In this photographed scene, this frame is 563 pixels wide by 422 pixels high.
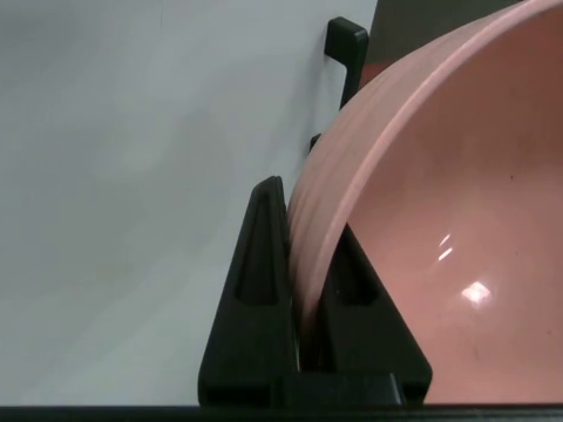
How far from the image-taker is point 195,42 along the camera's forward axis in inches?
6.72

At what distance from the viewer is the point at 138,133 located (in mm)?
176

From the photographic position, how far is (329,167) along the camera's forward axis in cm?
9.5

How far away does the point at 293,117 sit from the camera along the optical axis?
257 mm

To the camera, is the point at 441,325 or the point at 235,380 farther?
the point at 441,325

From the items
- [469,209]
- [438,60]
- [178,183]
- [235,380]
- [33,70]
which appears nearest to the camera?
[235,380]

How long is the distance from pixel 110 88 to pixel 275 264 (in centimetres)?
11.3

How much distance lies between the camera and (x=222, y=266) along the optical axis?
0.301 metres

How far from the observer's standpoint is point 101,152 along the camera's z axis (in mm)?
168

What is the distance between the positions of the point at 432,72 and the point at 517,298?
12.9 centimetres

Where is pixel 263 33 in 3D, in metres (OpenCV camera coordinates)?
(-0.009, -0.089, 0.196)

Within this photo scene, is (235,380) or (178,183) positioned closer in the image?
(235,380)

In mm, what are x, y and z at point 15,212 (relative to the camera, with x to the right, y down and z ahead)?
(-109, 1, 154)

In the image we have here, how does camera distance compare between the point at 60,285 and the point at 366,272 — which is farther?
the point at 60,285

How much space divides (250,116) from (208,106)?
0.113 ft

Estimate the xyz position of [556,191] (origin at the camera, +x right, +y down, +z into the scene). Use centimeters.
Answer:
(10.9, -0.8, 15.8)

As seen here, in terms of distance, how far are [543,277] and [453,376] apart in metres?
0.057

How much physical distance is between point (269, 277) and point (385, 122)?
0.042 meters

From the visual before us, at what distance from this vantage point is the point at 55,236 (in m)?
0.175

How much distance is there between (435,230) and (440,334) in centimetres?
4.5

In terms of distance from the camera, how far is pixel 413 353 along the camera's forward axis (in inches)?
2.78

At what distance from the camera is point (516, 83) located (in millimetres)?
132

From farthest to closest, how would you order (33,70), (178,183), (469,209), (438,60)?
(178,183)
(469,209)
(33,70)
(438,60)
